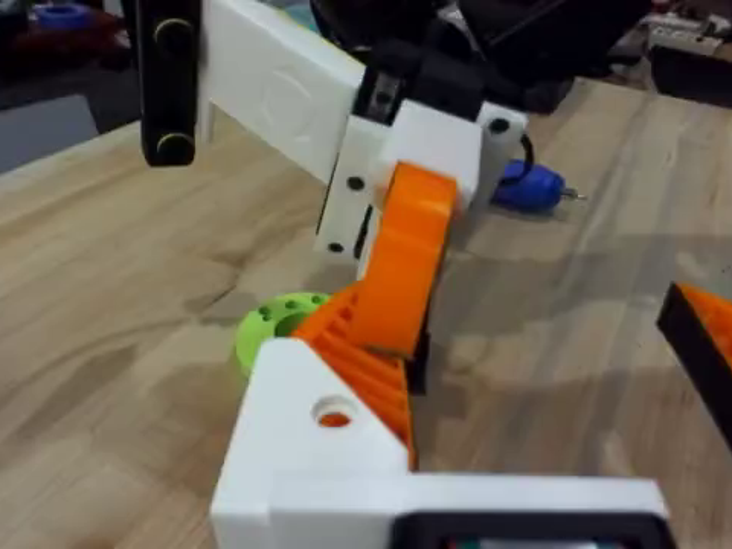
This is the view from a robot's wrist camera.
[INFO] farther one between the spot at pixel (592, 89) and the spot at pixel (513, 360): spot at pixel (592, 89)
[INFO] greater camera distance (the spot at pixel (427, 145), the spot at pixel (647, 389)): spot at pixel (647, 389)
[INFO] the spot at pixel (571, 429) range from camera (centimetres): 34.5
